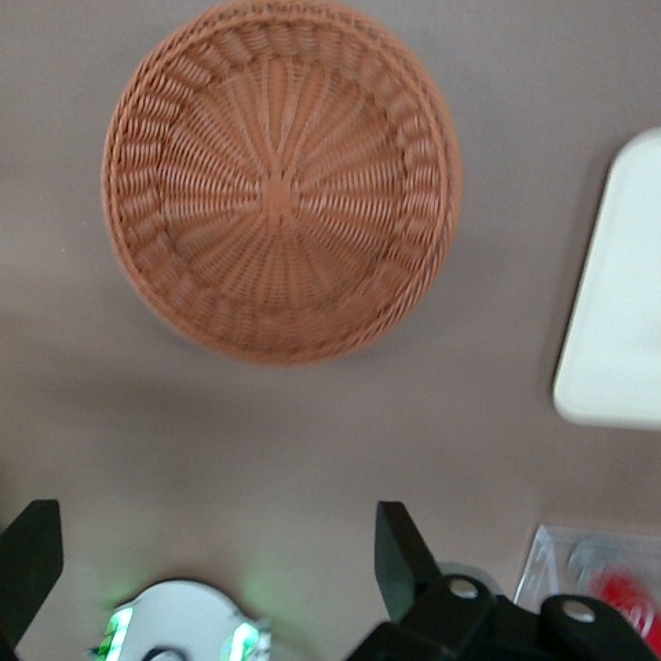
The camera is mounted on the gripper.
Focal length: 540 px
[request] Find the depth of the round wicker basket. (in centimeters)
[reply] 47.2
